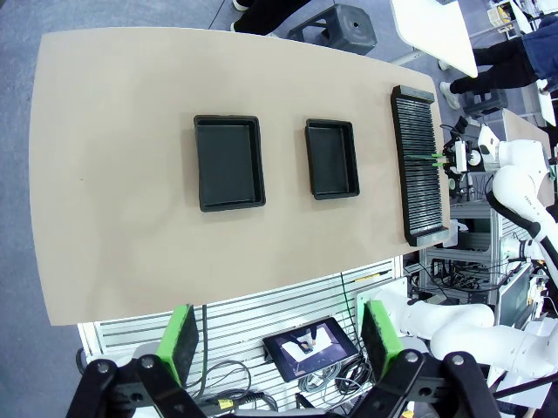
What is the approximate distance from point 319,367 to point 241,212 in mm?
475

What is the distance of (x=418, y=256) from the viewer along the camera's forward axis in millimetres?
2167

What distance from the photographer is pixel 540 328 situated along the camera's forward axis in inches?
57.81

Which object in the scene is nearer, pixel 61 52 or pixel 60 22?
pixel 61 52

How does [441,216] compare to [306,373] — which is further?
[441,216]

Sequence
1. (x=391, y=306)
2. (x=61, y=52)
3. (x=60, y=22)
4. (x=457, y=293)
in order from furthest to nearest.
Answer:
(x=457, y=293) → (x=60, y=22) → (x=391, y=306) → (x=61, y=52)

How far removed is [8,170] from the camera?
1033mm

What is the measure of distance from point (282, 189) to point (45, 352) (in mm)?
1398

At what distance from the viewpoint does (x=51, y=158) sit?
0.476 metres

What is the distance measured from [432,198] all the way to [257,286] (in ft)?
2.075

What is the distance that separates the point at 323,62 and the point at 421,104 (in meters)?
0.379

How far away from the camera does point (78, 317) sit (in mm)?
501

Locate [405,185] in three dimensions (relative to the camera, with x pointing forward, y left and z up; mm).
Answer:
(869, -370, 83)

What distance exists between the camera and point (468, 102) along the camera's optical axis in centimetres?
269.7

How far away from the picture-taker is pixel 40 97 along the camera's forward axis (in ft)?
1.491

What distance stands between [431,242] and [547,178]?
5.759ft

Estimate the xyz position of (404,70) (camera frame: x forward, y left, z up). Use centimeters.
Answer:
(90.5, -41.3, 46.8)

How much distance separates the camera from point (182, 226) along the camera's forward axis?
602mm

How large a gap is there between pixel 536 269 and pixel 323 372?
6.831 feet

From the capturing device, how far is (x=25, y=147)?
1.070 meters

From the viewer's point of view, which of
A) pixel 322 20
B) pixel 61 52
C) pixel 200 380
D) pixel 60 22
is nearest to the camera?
pixel 61 52

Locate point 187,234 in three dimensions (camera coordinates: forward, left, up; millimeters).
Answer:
(606, 182, -42)

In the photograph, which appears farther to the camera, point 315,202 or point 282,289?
point 282,289
